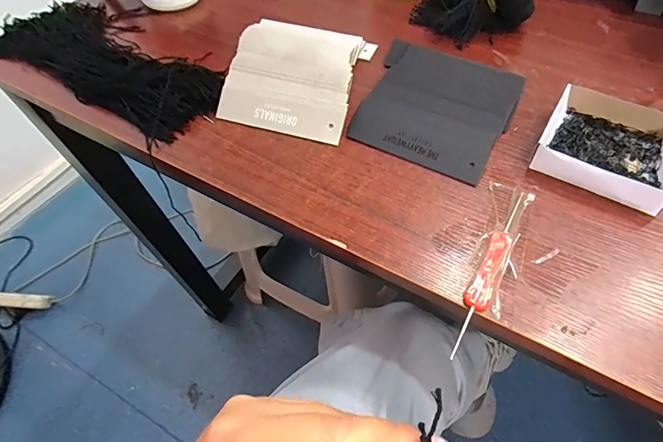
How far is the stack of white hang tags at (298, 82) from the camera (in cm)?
40.6
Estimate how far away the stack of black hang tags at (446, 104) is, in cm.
37.9
